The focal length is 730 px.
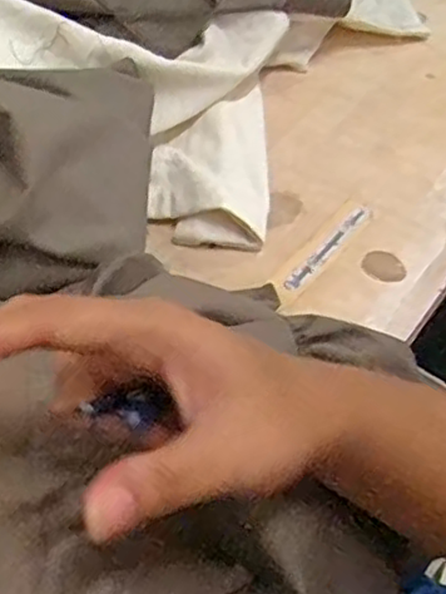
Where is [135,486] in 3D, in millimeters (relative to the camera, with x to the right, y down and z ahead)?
(-26, 54, 218)

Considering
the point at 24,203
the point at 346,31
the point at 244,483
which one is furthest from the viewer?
the point at 346,31

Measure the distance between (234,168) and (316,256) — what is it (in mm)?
84

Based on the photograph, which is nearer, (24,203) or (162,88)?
(24,203)

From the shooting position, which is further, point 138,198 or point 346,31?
point 346,31

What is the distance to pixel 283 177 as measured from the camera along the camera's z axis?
0.525 meters

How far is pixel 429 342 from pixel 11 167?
811 mm

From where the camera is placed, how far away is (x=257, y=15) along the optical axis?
55.1 cm

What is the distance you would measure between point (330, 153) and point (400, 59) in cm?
13.0

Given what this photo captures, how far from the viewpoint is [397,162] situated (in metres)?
0.541

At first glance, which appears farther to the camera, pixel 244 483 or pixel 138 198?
pixel 138 198

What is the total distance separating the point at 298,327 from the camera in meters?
0.390

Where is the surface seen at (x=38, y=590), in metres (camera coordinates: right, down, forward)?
(-0.055, 0.086, 0.222)

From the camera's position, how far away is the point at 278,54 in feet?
1.936

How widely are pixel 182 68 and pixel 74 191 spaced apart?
0.506 feet

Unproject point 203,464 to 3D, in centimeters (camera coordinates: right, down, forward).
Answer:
(-0.7, 5.1, 23.5)

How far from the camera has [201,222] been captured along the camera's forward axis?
476 millimetres

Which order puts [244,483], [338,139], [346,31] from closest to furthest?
[244,483] → [338,139] → [346,31]

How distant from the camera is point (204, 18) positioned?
1.758 feet

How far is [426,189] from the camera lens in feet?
1.692

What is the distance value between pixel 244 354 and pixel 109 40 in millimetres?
321

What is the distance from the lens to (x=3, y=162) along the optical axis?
1.288 feet

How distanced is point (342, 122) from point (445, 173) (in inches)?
3.38
